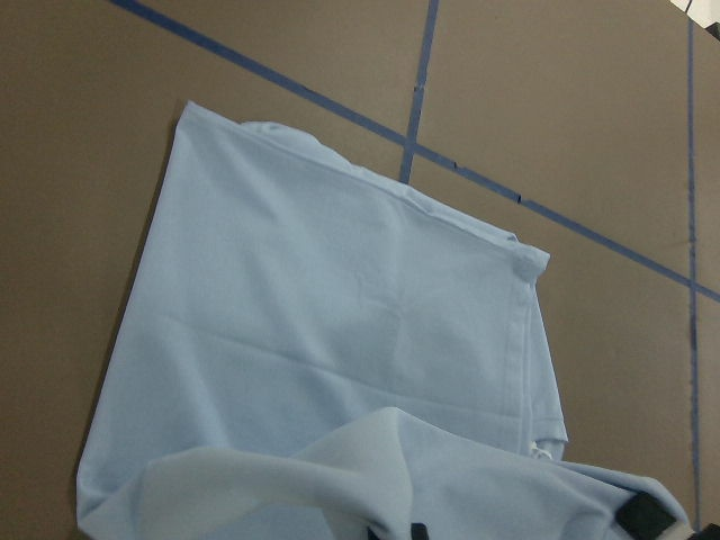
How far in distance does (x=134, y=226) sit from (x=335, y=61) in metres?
0.22

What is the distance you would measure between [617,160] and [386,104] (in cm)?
32.1

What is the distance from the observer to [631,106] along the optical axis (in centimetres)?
65.3

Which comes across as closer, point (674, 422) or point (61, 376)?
point (61, 376)

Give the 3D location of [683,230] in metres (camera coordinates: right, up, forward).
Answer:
(0.409, 0.055, 0.662)

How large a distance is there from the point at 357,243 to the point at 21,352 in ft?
0.77

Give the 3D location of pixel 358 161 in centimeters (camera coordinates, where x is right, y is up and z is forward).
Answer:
(-0.2, 9.2, 43.3)

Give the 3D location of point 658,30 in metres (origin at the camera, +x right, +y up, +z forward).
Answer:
(0.412, 0.335, 0.720)

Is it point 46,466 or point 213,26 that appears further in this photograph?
point 213,26

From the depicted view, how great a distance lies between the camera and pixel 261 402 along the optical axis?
362mm

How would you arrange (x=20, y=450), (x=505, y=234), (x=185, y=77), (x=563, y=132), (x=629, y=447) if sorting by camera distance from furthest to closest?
(x=563, y=132), (x=629, y=447), (x=505, y=234), (x=185, y=77), (x=20, y=450)

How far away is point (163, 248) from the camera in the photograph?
0.35m

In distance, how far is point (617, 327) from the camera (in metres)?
0.56

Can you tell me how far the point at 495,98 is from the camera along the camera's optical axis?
0.53 meters

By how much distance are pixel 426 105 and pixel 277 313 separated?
0.24 metres

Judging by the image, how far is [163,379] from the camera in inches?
13.11

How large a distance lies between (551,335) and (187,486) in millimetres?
382

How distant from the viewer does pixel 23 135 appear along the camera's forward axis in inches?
12.52

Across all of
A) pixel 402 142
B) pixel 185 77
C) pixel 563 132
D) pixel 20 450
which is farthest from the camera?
pixel 563 132

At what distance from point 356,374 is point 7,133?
278mm

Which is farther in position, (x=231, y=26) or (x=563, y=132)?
(x=563, y=132)

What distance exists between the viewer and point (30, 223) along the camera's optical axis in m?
0.31

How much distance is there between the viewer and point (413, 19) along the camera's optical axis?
1.621 feet
